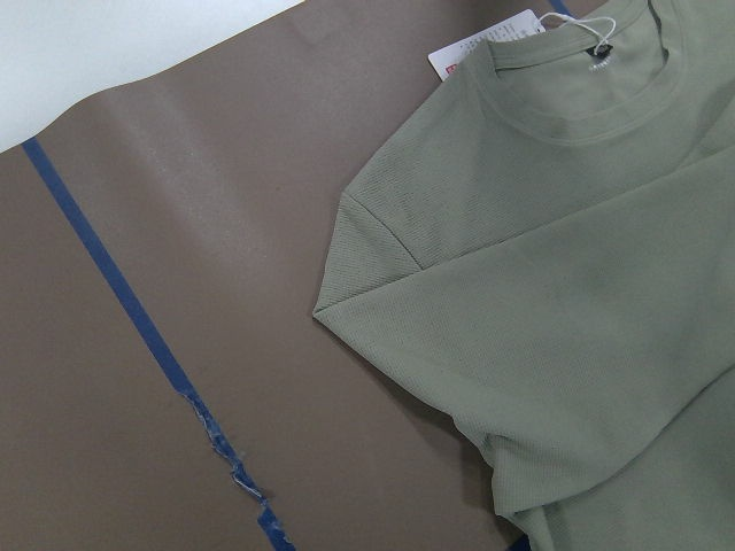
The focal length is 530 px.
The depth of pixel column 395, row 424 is 35 cm.
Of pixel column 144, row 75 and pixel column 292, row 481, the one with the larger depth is pixel column 144, row 75.
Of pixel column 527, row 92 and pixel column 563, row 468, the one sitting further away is pixel column 527, row 92.
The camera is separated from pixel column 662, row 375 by 37 cm.
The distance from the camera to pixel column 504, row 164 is 40 cm.
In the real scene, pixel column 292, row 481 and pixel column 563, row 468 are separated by 17 cm, point to point.
